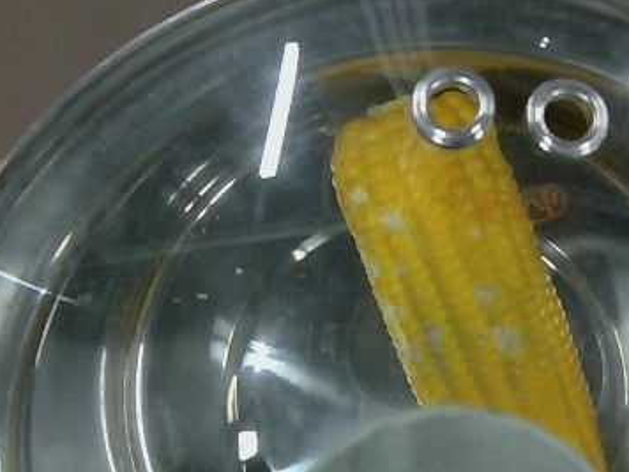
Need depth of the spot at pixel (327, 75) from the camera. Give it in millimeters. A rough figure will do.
About 203 mm.
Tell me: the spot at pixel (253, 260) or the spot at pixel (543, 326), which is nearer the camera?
The spot at pixel (543, 326).
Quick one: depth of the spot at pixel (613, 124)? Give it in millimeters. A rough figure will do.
About 198 mm.
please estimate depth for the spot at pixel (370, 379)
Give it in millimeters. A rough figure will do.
About 274 mm.
